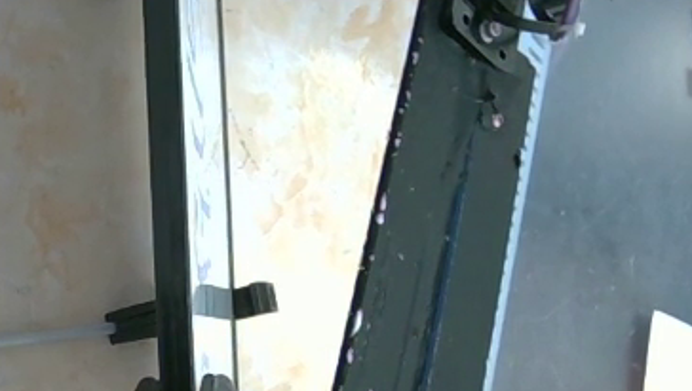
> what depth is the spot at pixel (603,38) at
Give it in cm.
It's about 67.2cm away.
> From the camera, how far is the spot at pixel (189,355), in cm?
It's about 12.5cm away.
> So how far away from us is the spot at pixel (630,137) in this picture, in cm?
I'd say 69.1cm.
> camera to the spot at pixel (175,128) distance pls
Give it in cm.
Somewhere near 12.9cm.
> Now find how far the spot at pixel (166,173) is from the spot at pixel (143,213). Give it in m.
~0.211m
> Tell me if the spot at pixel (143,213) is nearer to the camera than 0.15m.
no
